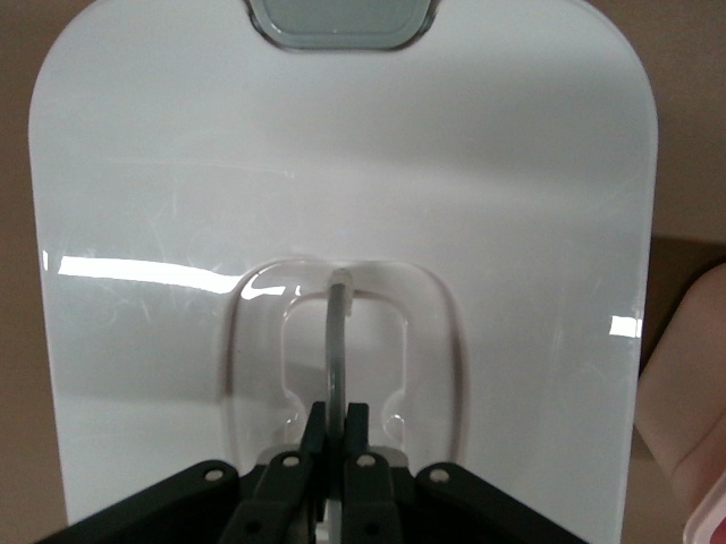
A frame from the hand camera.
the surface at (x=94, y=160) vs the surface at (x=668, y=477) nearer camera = surface at (x=94, y=160)
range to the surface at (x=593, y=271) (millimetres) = 155
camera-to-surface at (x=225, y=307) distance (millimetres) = 163
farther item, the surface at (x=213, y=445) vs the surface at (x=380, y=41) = surface at (x=213, y=445)
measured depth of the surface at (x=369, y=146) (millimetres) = 151
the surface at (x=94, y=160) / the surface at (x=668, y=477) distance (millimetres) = 450
